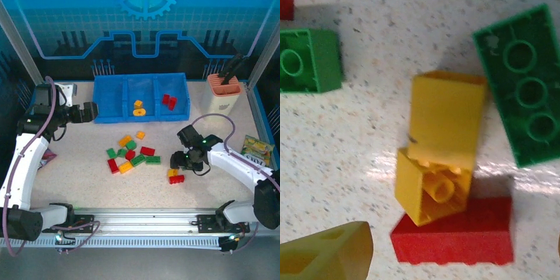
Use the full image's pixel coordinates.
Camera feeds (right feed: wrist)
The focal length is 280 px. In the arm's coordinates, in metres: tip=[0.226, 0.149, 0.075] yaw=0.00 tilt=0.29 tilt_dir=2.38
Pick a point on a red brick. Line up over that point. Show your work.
Red brick: pixel (454, 237)
Where the gripper would land: (488, 164)
Gap right in the image ≈ -0.013 m
Gap up in the image ≈ -0.029 m
Image right, in the arm's axes = (cos(yaw), sin(yaw)) = (cos(0.00), sin(0.00)) = (1.000, 0.000)
Image up, in the arm's axes = (-sin(yaw), cos(yaw)) = (0.000, 1.000)
Move = gap right · image right + gap up · image up = -0.013 · (1.000, 0.000) + (-0.029) · (0.000, 1.000) = (-0.013, -0.029) m
New position = tip + move = (0.226, 0.149) + (-0.013, -0.029) = (0.213, 0.120) m
Distance to move = √((-0.013)² + (-0.029)²) = 0.032 m
Lined up to begin with (within 0.02 m)? 0.032 ≥ 0.02, so no
